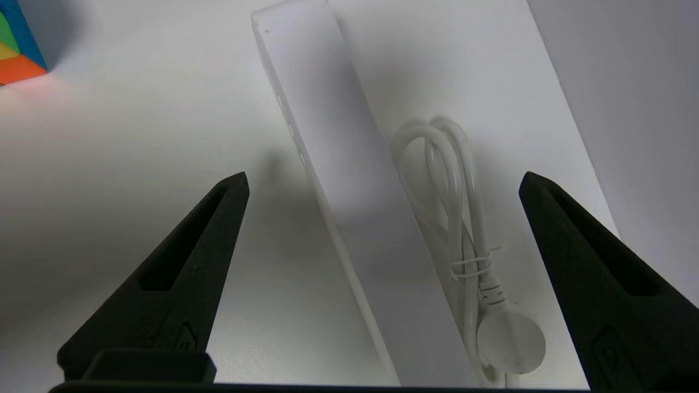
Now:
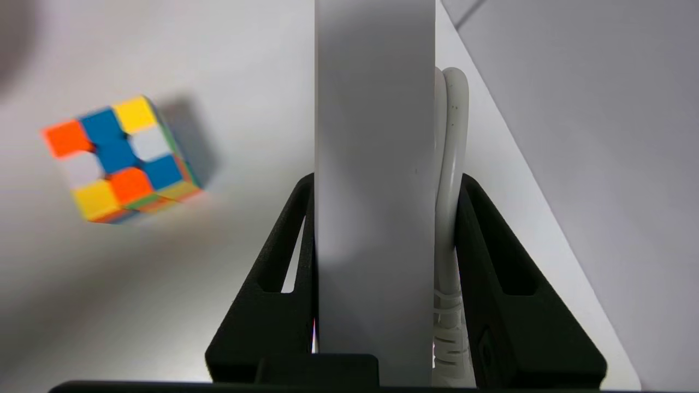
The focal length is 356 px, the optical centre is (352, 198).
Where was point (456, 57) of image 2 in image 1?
out of view
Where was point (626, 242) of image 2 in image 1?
out of view
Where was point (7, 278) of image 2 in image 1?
out of view
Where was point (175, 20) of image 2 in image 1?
out of view
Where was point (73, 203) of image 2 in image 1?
out of view
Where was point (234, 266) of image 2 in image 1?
[96, 198]
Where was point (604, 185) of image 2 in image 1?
out of view
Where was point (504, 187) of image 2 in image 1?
[534, 132]
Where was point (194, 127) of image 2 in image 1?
out of view
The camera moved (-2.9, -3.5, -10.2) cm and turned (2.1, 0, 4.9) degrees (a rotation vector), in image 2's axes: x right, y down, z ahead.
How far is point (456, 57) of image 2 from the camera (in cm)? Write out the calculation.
In image 1: out of view, so can't triangulate
Depth by eye ≈ 33.4 cm
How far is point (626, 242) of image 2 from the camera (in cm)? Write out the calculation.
In image 1: out of view, so can't triangulate
Depth by eye ≈ 27.9 cm
